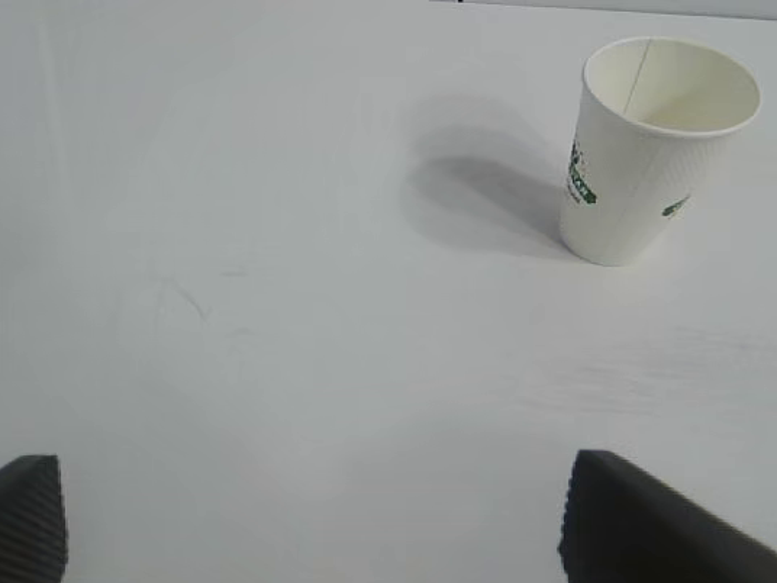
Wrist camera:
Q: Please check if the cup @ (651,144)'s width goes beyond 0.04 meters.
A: yep
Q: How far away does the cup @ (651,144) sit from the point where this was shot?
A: 39.5 centimeters
